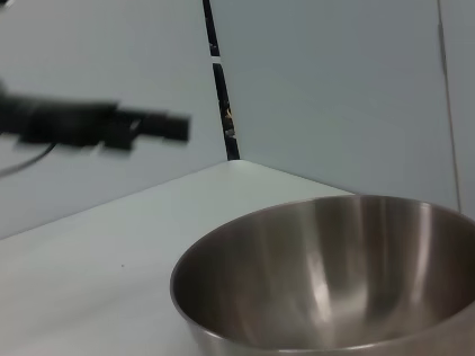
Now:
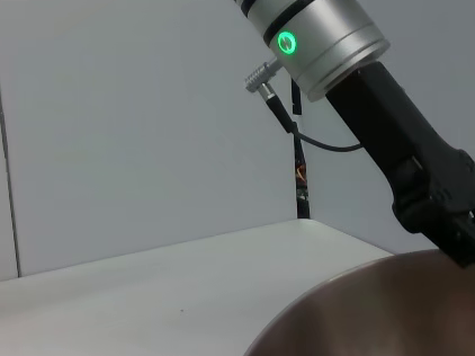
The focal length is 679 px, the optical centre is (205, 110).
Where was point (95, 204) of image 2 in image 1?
[23, 173]
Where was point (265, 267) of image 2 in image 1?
[200, 212]
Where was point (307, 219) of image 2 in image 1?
[237, 159]
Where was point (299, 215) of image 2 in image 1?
[230, 157]
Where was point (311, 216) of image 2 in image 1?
[240, 156]
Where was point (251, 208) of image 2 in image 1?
[181, 157]
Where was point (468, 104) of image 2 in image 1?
[374, 32]
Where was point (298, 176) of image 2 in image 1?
[228, 116]
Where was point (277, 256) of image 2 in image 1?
[211, 199]
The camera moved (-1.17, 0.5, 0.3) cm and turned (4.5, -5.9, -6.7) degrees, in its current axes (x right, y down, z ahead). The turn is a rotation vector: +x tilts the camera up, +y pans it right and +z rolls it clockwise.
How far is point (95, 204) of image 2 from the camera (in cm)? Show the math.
Same point in image 1: (23, 173)
Lens distortion: small
Corrected for the turn = (23, 173) rotated by (-4.5, 5.9, 6.7) degrees = (86, 208)
Shift in x = 86 - 95 = -9 px, too small to triangulate
Depth by eye ~ 87.6 cm
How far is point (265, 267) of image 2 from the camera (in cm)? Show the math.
Same point in image 1: (200, 212)
Lens distortion: small
Corrected for the turn = (200, 212) rotated by (-4.5, 5.9, 6.7) degrees = (255, 271)
Shift in x = 255 - 265 = -10 px
Pixels from centre = 255 - 205 = 50 px
Depth = (focal length * move right - pixels from centre * move ahead) / shift = (679 * (-1.17) - 50 * 0.3) / (-10) = (-794.43 - 15) / (-10) = -809.43 / (-10) = 80.9 cm
